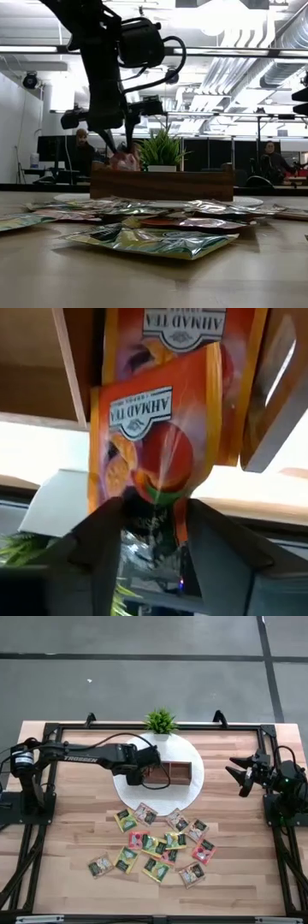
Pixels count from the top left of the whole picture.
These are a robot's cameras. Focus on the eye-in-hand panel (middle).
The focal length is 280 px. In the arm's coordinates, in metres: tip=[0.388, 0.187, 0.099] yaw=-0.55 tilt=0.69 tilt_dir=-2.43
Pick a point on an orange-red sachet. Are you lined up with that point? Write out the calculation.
Orange-red sachet: at (152, 436)
Where the gripper would land if lowered vertically: (159, 512)
Gap right in the image: about -0.008 m
Gap up in the image: about 0.026 m
Image right, in the arm's axes = (cos(yaw), sin(yaw)) = (cos(-0.55), sin(-0.55)) = (0.853, -0.523)
Image up, in the arm's axes = (-sin(yaw), cos(yaw)) = (0.523, 0.853)
Move = gap right * image right + gap up * image up = -0.008 * (0.853, -0.523) + 0.026 * (0.523, 0.853) = (0.007, 0.026) m
Goal = tip + move = (0.388, 0.187) + (0.007, 0.026) = (0.395, 0.213) m
Length of the move = sqrt(0.007^2 + 0.026^2) = 0.027 m
Lined up (within 0.02 m)? 0.027 >= 0.02, so no
